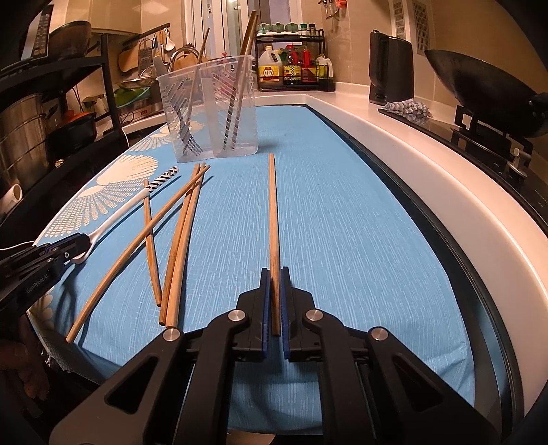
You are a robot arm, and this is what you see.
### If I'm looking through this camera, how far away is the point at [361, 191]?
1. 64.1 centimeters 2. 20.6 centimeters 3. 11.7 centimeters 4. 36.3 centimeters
2

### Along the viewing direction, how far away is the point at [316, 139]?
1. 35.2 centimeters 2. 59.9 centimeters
1

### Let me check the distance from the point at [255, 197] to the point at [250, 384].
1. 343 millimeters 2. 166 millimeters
2

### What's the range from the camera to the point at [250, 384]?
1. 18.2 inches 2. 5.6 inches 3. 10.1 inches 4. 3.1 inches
4

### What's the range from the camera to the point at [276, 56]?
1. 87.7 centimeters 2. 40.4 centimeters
1

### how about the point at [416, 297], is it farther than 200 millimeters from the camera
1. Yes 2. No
2

